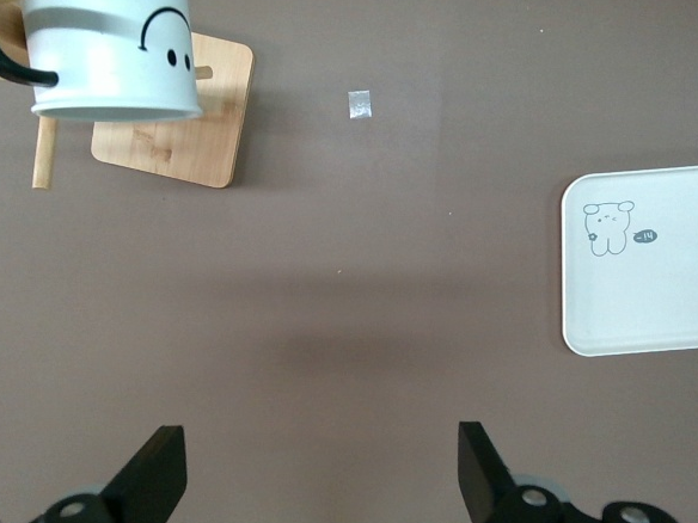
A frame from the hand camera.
| the point at [19, 149]–the cup @ [106, 50] distance | 15.5in |
| the point at [520, 116]–the point at [178, 440] distance | 19.7in |
| the point at [464, 100]–the point at [605, 22] distance | 6.9in |
| the point at [79, 105]–the point at [41, 425] distance | 20.4in |
| range to the cup @ [106, 50] | 9.4in |
| camera range to the point at [464, 100] | 20.4in |
| the point at [605, 22] camera distance | 19.8in |
| depth reading for the point at [79, 105] | 9.6in |
